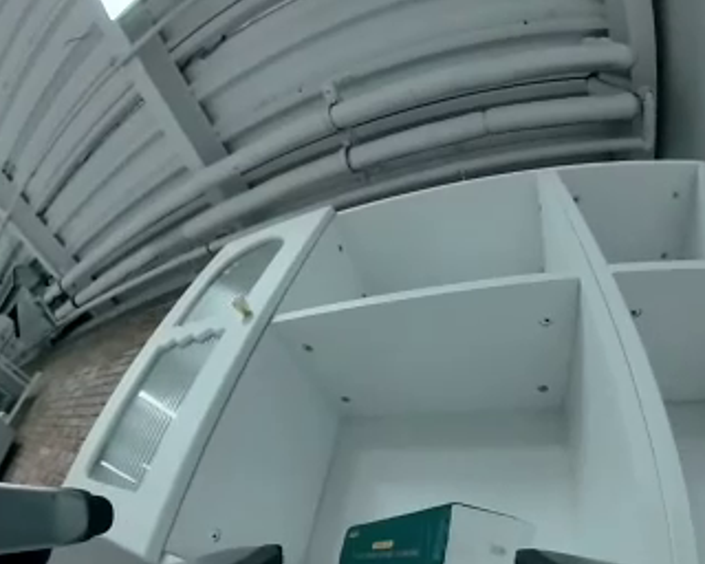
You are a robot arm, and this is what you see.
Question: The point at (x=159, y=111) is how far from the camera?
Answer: About 61.8 in.

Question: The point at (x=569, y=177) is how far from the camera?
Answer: About 21.6 in.

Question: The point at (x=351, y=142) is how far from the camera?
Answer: About 52.9 in.

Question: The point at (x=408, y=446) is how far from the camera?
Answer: About 19.1 in.

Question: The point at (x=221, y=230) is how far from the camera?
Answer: About 65.9 in.

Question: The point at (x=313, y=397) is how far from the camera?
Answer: About 20.9 in.

